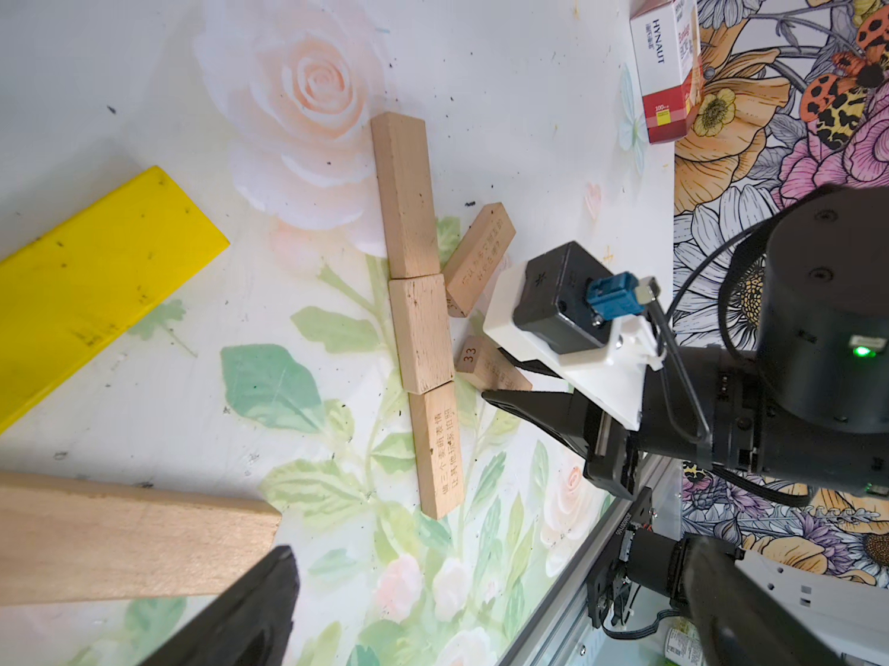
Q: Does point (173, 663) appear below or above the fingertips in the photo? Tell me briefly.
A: Point (173, 663) appears below the fingertips in the photo.
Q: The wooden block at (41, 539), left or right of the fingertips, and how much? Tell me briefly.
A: Maybe 0.129m to the left.
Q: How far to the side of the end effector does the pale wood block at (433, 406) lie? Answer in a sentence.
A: I'd say 0.037m to the left.
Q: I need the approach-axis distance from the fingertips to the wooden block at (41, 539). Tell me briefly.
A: 0.015m more.
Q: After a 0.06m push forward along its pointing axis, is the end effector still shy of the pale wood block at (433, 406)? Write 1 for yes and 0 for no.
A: 1
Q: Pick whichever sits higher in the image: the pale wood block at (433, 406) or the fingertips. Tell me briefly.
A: In the image, the pale wood block at (433, 406) appears higher than the fingertips.
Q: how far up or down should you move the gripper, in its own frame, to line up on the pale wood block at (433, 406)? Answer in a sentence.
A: The gripper should go 0.044m down.
